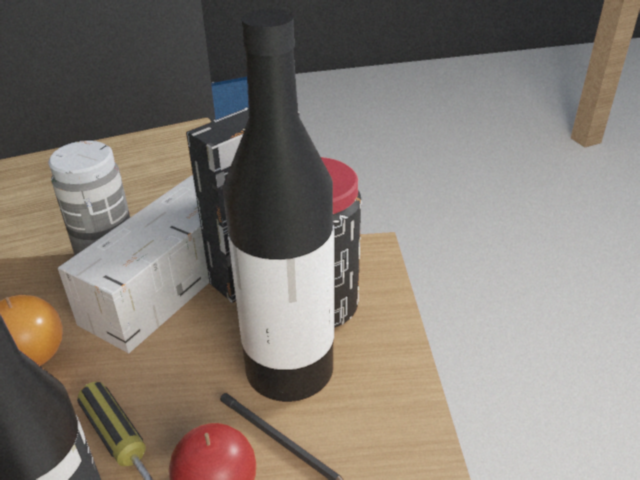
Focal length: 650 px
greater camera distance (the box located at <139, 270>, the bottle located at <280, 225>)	box
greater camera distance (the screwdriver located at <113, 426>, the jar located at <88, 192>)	jar
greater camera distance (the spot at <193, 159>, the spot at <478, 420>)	spot at <478, 420>
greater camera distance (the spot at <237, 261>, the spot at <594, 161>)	spot at <594, 161>
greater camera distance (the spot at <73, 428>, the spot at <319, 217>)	spot at <319, 217>
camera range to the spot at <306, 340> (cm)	50
